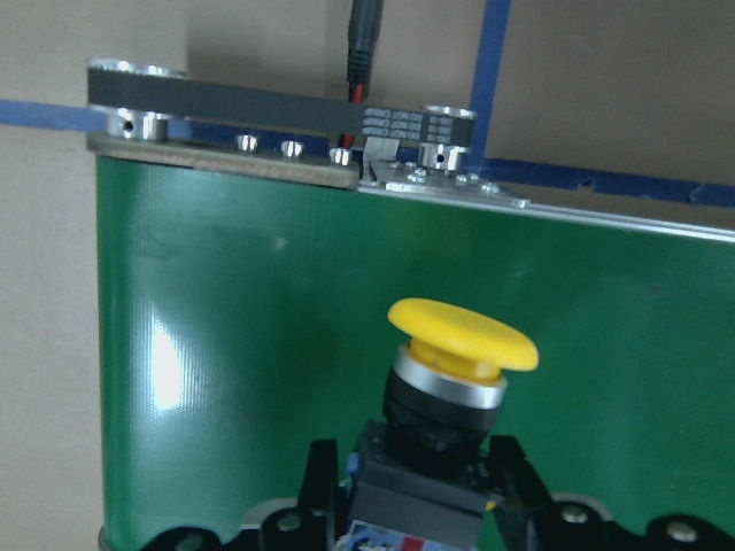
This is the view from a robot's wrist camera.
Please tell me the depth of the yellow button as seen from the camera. Approx. 5 inches
